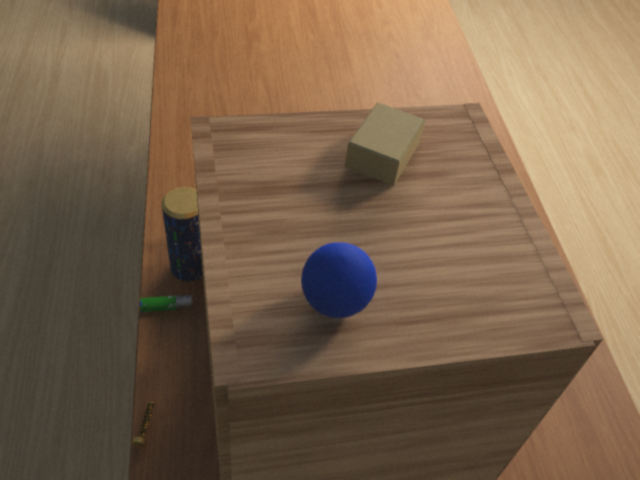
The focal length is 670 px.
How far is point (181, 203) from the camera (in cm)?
80.9
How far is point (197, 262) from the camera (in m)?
0.87
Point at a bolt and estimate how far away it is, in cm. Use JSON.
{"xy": [143, 428], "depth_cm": 74.9}
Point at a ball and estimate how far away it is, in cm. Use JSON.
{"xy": [339, 280], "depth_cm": 40.7}
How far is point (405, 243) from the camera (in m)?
0.49
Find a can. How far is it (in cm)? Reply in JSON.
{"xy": [183, 233], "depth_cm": 81.9}
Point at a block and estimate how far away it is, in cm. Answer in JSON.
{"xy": [384, 143], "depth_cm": 51.9}
